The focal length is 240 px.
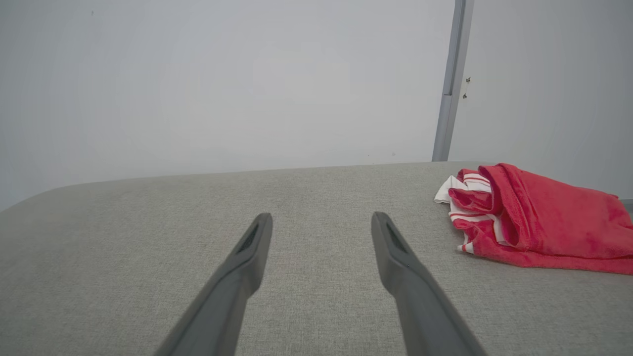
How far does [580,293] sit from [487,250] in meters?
0.083

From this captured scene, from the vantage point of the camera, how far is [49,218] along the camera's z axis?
41.5 cm

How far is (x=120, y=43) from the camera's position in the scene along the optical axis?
0.562 meters

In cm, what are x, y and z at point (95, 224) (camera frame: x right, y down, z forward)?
(-33.8, 7.6, 37.0)

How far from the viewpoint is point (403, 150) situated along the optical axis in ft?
2.167

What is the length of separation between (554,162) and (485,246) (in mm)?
724

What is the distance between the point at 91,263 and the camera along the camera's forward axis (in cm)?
29.2

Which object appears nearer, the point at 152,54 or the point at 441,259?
the point at 441,259

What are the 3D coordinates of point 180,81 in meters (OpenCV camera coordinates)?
(-0.330, -0.228, 0.598)

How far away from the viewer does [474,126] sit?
676mm

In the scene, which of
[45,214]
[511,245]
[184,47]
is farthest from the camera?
[184,47]

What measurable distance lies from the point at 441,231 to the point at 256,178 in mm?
313

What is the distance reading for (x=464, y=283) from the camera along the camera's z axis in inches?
9.09

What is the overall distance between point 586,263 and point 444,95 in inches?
19.93

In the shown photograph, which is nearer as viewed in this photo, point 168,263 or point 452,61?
point 168,263

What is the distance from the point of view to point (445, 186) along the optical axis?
0.350m

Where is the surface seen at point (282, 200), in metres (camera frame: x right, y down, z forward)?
(-0.050, 0.039, 0.379)

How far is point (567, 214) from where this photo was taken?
0.256 m

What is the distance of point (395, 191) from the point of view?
38.0 cm

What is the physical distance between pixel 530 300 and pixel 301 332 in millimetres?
204

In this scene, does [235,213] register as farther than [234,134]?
No

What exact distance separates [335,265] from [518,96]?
70.9 cm

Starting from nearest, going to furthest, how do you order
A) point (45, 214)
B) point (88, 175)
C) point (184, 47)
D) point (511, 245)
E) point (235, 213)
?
point (511, 245) → point (235, 213) → point (45, 214) → point (184, 47) → point (88, 175)
